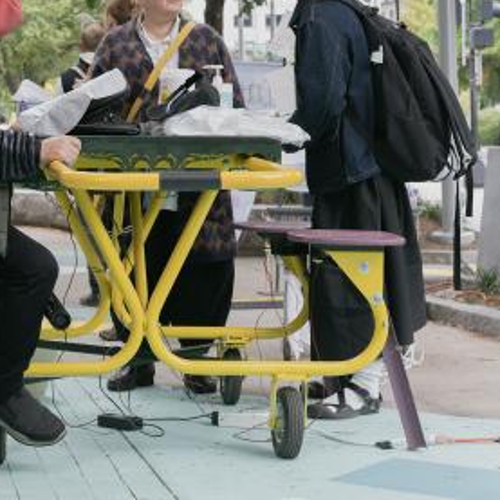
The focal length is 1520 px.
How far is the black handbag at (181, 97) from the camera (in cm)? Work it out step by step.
Opposite edges: (148, 115), (219, 94)
Actual size ≈ 26.6 cm
Apparent size = √((219 - 148)² + (115 - 94)²) = 74 px
Depth = focal length × actual size / apparent size = 1520 × 26.6 / 74 = 546.4 cm
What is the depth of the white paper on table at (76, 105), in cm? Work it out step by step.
Opposite edges: (16, 100), (127, 84)
Actual size ≈ 38.0 cm
Apparent size = √((127 - 16)² + (100 - 84)²) = 112 px
Depth = focal length × actual size / apparent size = 1520 × 38.0 / 112 = 515.7 cm
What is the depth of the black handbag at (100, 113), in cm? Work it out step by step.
Opposite edges: (69, 133), (128, 92)
Actual size ≈ 25.2 cm
Apparent size = √((128 - 69)² + (133 - 92)²) = 72 px
Depth = focal length × actual size / apparent size = 1520 × 25.2 / 72 = 532.0 cm
